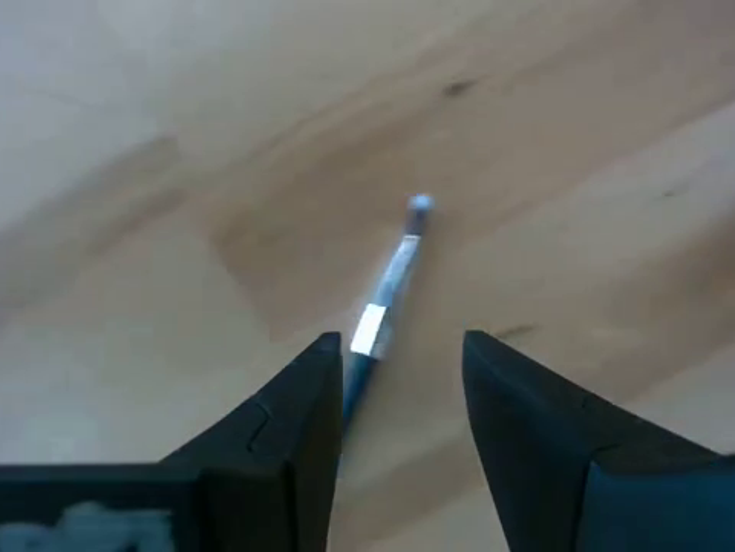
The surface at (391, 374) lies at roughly 13 cm from the camera.
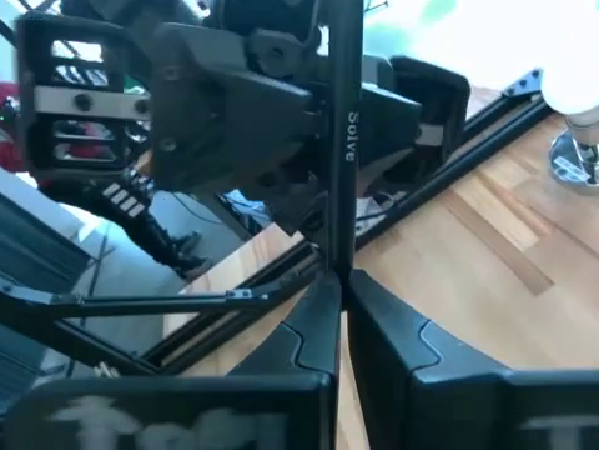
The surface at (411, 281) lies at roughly 50 cm from the camera.
